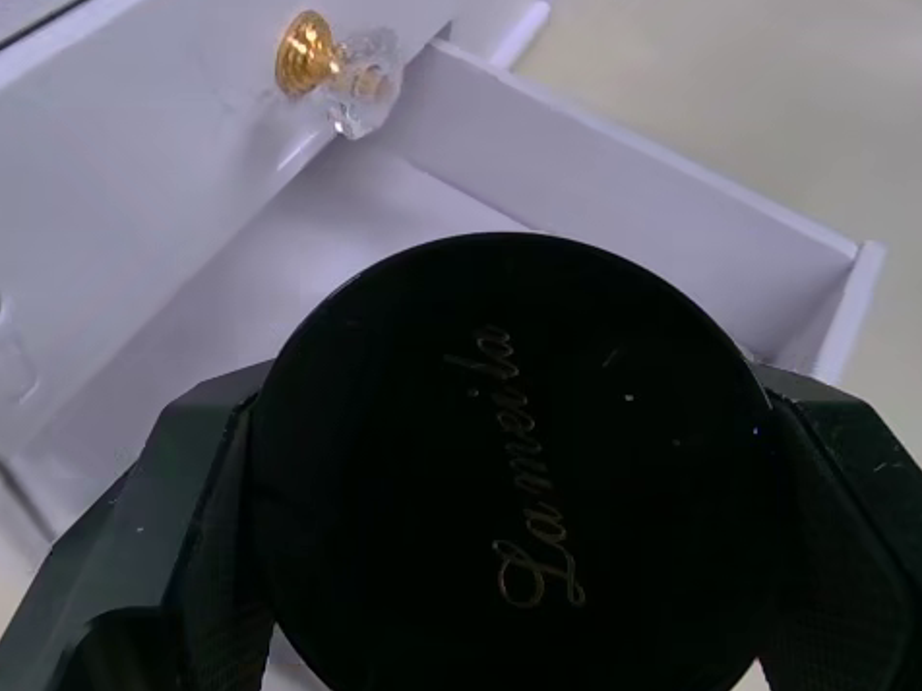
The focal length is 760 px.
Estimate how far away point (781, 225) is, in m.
0.18
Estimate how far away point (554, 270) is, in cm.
7.7
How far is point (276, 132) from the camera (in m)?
0.13
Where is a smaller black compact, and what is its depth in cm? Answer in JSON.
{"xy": [512, 492], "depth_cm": 7.1}
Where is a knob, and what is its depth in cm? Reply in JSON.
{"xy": [353, 76], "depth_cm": 13.3}
